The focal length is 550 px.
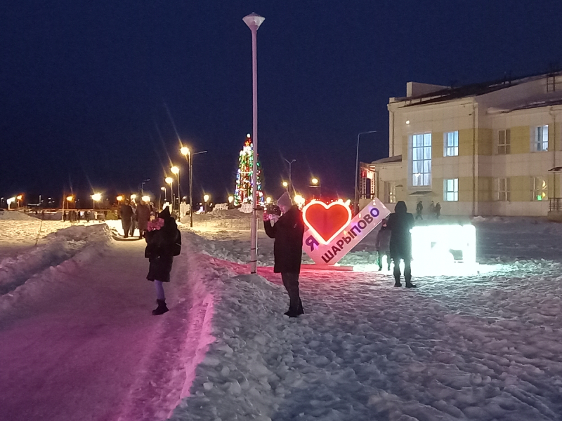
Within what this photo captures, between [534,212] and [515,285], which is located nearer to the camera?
[515,285]

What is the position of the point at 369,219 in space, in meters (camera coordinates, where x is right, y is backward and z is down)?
(2.46, -15.25, 0.24)

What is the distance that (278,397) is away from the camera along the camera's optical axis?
218 inches

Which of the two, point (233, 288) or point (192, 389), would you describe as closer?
point (192, 389)

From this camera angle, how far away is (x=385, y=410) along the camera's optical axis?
16.8 ft

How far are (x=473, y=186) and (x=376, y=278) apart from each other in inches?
1268

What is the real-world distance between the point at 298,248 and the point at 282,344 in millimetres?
1842

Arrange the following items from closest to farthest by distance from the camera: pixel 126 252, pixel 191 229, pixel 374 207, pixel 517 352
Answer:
pixel 517 352 < pixel 374 207 < pixel 126 252 < pixel 191 229

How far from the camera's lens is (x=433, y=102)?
45.0m

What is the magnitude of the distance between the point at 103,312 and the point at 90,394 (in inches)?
150

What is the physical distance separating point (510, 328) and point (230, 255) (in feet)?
40.8

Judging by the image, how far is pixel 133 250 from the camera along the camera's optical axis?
1973 centimetres

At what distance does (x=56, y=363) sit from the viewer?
635 centimetres

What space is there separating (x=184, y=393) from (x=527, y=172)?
41.6 m

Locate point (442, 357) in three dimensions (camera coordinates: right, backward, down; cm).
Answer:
(196, -671, 179)

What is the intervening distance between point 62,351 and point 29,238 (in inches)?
937

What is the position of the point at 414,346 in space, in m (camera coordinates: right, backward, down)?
(1.74, -7.20, 1.78)

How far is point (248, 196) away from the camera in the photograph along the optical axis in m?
62.6

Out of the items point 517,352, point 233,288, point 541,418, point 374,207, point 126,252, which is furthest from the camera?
point 126,252

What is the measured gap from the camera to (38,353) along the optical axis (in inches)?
266

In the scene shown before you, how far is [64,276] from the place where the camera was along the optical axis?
502 inches

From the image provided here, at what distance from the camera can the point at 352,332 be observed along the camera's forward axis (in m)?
7.94

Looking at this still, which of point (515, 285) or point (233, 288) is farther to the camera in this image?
point (515, 285)
